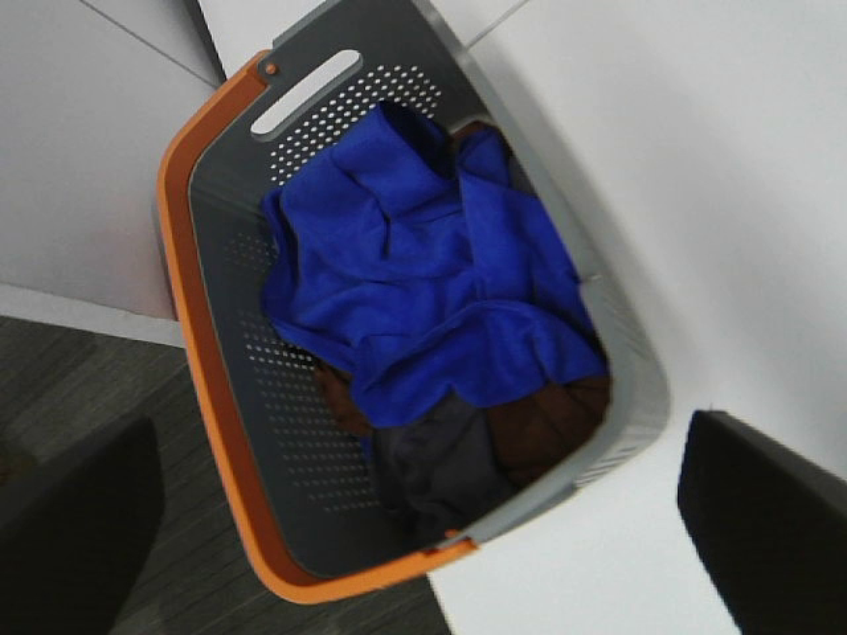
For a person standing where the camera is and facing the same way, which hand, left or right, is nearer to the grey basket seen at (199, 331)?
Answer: Left
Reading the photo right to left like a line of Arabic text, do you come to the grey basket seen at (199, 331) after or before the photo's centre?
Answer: After
